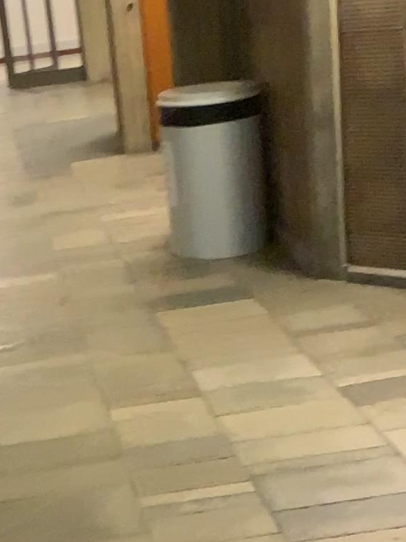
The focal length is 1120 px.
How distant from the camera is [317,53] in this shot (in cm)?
427

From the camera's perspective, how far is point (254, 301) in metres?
4.30

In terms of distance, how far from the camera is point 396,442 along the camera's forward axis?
3029 mm

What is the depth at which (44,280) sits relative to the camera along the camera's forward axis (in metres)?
4.78

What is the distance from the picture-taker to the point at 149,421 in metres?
3.29

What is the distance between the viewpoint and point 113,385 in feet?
11.7

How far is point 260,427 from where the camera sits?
3.19m

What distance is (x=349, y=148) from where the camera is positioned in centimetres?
431
